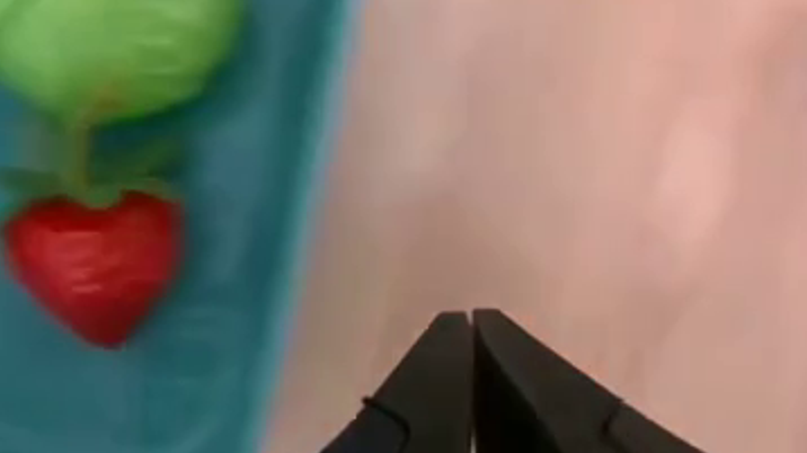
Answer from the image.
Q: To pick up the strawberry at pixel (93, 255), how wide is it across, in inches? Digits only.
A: 1.2
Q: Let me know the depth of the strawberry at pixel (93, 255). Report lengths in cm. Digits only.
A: 14.0
